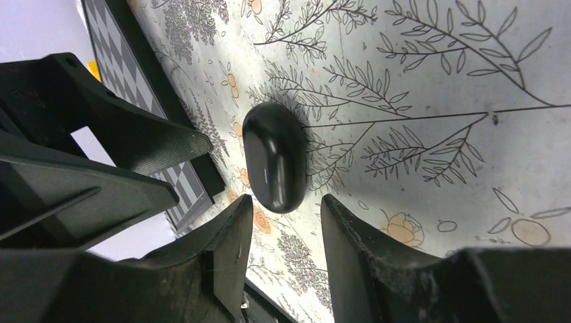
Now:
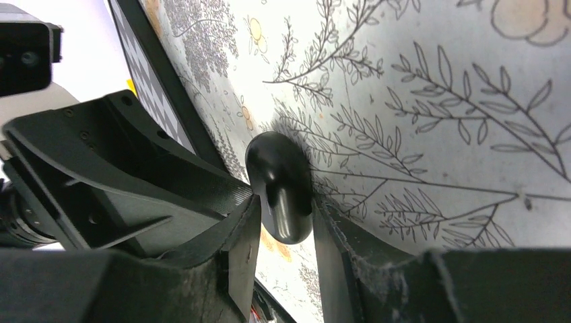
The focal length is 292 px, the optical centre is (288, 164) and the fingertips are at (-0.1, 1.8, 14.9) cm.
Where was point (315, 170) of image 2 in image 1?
[304, 127]
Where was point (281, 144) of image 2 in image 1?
[279, 110]
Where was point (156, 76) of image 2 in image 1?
[131, 50]
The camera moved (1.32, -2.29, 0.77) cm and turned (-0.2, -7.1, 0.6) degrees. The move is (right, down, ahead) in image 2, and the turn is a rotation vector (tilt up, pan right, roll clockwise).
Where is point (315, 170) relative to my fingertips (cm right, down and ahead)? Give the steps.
In image 1: (304, 127)
Lens distortion: small
Corrected for the turn = (304, 127) rotated by (0.2, 7.1, -0.6) degrees = (340, 125)
Parallax in y = 125 − 170 = -45 px
Pixels from centre = 125 − 164 = -39 px
Depth = (focal length × move down − pixels from centre × move ahead) ÷ parallax = (292 × (-2.29) − (-39) × 0.77) ÷ (-45) = (-668.68 − (-30.03)) ÷ (-45) = -638.65 ÷ (-45) = 14.2 cm
Right of the camera = (x − centre x) × depth ÷ focal length = (315 − 288) × 14.2 ÷ 292 = 1.3 cm
Down from the camera = (y − centre y) × depth ÷ focal length = (170 − 164) × 14.2 ÷ 292 = 0.3 cm
From the fingertips = (right, down, depth) − fingertips = (1.3, 0.3, 14.2) − (-0.1, 1.8, 14.9) = (1.4, -1.5, -0.7) cm
Between the fingers? maybe
